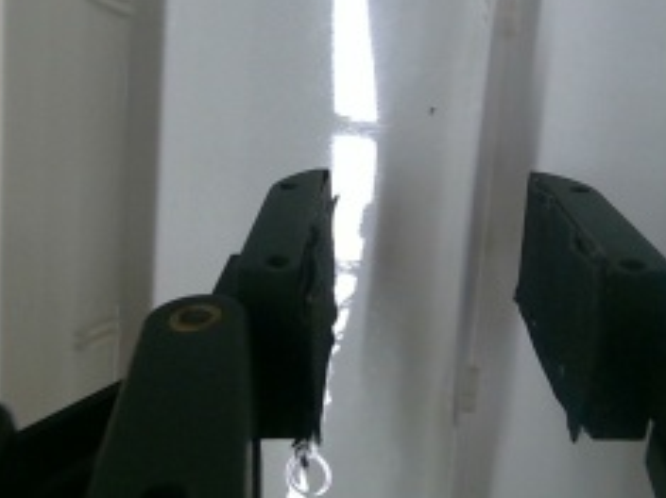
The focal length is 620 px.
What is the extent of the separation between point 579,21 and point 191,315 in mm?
87

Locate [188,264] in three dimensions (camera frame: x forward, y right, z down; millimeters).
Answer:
(139, -31, 3)

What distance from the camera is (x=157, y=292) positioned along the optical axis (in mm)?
142

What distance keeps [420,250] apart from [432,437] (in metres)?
0.04

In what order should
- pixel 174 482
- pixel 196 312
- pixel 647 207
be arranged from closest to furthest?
pixel 174 482
pixel 196 312
pixel 647 207

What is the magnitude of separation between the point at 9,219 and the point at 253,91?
0.172 feet

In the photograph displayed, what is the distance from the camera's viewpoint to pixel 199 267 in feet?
0.46

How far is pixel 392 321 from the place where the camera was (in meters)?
0.13

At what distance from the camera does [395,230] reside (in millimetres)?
126

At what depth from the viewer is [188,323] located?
0.08 metres

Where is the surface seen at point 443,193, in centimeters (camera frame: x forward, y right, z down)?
(12.2, 2.2, -1.1)

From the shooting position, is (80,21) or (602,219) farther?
(80,21)

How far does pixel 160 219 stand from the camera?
140 millimetres

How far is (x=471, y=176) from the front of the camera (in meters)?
0.12

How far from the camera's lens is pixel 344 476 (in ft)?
0.44

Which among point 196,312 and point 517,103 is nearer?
point 196,312

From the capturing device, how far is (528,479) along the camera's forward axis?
12.5 cm

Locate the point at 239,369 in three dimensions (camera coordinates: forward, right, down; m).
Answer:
(0.068, -0.010, 0.013)

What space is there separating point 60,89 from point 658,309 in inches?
4.54

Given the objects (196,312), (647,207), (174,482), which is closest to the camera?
(174,482)

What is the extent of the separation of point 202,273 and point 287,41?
0.05 metres

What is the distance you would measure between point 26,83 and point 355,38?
2.48 inches

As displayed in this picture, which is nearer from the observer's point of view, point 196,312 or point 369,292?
point 196,312
